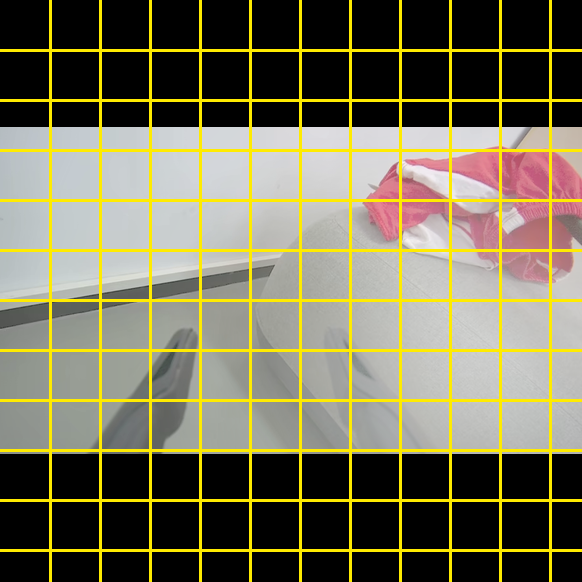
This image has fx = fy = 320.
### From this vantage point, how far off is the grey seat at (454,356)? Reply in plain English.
Seen from the camera, the grey seat at (454,356) lies at a depth of 14.4in.

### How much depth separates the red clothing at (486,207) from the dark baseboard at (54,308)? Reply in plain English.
The dark baseboard at (54,308) sits deeper in the scene than the red clothing at (486,207), by 3.4in.

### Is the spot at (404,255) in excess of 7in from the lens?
yes

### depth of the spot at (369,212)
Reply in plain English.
The spot at (369,212) has a depth from the camera of 18.4in.

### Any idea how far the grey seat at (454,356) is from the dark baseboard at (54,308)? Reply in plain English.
Measured point to point, the grey seat at (454,356) and the dark baseboard at (54,308) are 23.9in apart.

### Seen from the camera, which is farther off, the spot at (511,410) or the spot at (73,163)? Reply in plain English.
As for the spot at (511,410) and the spot at (73,163), the farther away is the spot at (73,163).

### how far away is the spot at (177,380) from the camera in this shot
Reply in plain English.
In camera coordinates, the spot at (177,380) has a depth of 3.4in.

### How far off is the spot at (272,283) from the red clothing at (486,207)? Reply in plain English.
The real-world distance between the red clothing at (486,207) and the spot at (272,283) is approximately 12.0in.

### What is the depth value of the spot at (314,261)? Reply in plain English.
From the lens, the spot at (314,261) is about 18.4in away.

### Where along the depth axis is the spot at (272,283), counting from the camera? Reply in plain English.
Measured from the camera, the spot at (272,283) is 20.9in away.

